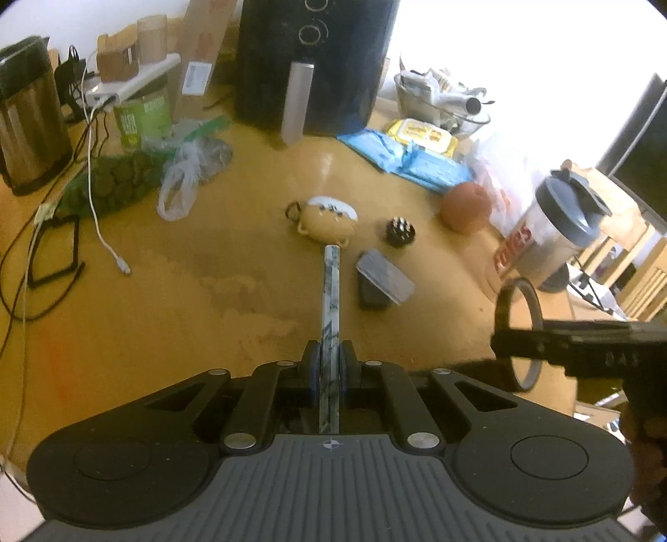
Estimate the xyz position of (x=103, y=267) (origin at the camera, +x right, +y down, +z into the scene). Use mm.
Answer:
(-272, -14, 297)

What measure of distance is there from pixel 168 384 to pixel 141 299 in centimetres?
10.0

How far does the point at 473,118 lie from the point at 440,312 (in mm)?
413

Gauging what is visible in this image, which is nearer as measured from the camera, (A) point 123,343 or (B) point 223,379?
(B) point 223,379

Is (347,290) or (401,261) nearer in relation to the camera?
(347,290)

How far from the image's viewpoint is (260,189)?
41.3cm

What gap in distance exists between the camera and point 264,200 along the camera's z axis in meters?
0.40

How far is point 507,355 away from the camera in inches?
6.89

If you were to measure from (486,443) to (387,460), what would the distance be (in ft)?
0.07

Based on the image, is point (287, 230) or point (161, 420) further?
point (287, 230)

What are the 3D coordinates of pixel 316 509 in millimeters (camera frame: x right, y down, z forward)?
(-3, 38, 40)

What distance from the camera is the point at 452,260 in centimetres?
41.0

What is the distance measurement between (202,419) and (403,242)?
1.154 ft

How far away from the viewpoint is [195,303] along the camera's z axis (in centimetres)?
30.4

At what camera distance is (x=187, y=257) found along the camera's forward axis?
33.0 centimetres

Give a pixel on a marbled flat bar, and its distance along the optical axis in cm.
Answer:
(330, 317), 15.9 cm

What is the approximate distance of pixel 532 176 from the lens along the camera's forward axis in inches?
16.94

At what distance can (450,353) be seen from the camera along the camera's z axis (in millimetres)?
330
